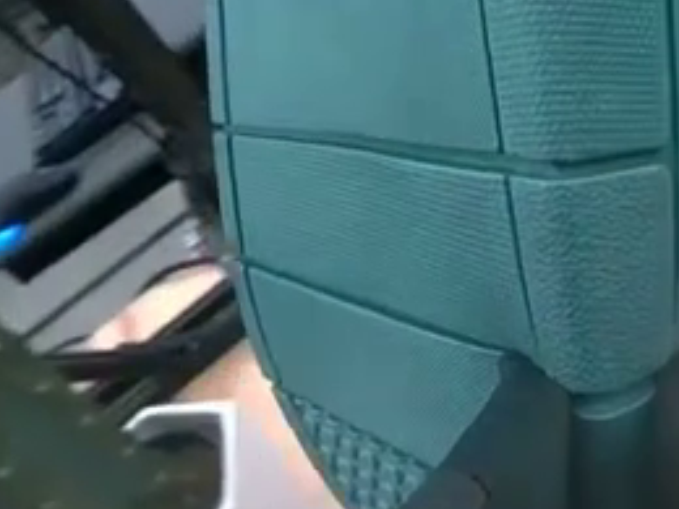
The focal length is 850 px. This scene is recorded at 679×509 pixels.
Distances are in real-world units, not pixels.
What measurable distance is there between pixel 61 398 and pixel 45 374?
0.014 meters

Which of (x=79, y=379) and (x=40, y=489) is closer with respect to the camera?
(x=40, y=489)

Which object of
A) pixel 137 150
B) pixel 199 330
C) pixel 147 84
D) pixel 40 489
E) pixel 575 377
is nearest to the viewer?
pixel 575 377

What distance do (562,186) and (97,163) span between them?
1078mm

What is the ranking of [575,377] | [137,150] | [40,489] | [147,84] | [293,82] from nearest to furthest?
[575,377] < [293,82] < [40,489] < [147,84] < [137,150]

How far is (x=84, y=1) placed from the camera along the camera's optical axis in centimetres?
64.4

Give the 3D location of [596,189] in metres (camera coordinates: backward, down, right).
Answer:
(-0.093, -0.007, 0.029)

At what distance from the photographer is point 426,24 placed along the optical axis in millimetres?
107

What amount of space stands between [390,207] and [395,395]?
1.16 inches

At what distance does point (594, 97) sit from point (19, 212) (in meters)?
1.092

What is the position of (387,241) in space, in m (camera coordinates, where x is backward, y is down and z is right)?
(-0.123, -0.002, 0.007)

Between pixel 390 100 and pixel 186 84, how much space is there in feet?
1.993

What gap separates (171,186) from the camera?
3.693 ft

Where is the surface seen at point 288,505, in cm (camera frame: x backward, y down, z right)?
(-51.3, 14.6, -2.7)

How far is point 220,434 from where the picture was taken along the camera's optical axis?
51.8 centimetres

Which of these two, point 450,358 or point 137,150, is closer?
point 450,358

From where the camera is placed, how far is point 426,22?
106 mm

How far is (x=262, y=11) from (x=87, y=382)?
0.689 m

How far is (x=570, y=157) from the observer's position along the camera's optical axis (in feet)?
0.304

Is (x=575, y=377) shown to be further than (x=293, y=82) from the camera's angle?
No

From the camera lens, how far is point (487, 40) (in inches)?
3.84

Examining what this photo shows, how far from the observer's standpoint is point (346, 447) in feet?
0.472

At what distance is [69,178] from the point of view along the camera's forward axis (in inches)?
43.66
